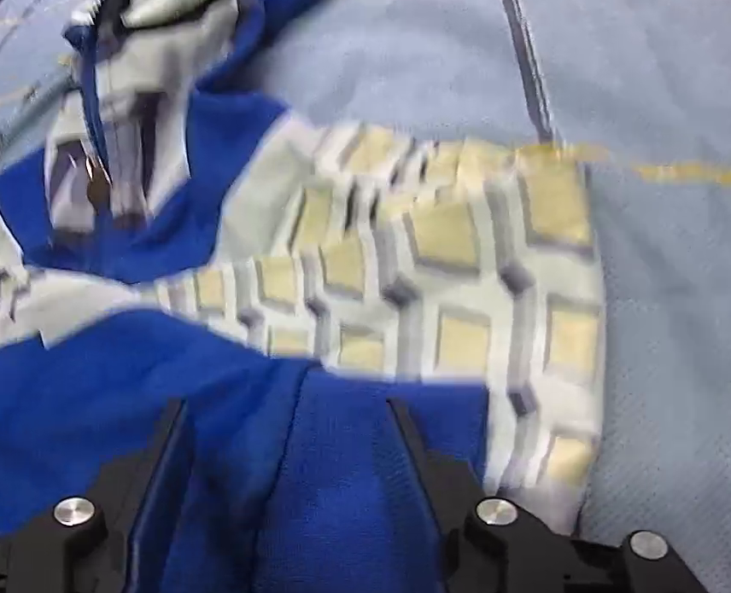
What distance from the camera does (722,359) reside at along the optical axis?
0.13m

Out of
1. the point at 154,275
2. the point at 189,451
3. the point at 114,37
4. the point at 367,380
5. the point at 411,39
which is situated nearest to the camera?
the point at 189,451

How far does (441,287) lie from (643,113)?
0.12 meters

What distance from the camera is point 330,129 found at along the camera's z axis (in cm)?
18.2

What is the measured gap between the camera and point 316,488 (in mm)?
125

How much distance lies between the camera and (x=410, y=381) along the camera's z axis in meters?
0.14

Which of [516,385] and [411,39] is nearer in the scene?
[516,385]

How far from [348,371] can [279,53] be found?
18.2 cm

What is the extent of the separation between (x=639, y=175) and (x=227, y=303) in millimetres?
152

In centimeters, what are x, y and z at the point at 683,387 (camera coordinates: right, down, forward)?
(9.4, 2.7, 13.2)

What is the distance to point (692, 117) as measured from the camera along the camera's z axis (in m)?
0.17

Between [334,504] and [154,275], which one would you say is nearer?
[334,504]

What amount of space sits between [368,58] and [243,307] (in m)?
0.14

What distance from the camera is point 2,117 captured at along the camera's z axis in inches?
12.25

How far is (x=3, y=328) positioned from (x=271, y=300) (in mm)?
125

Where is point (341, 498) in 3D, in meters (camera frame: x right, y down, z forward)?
(-0.005, 0.049, 0.122)

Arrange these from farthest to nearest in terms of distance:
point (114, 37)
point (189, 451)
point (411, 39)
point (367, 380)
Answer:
point (411, 39), point (114, 37), point (367, 380), point (189, 451)

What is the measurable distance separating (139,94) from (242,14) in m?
0.07

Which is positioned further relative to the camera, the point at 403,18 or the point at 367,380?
the point at 403,18

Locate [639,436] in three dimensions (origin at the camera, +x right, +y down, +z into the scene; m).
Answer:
(0.078, 0.039, 0.130)

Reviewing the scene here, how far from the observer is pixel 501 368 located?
0.13 meters

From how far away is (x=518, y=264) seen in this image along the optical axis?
0.466ft

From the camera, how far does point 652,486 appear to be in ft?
0.40
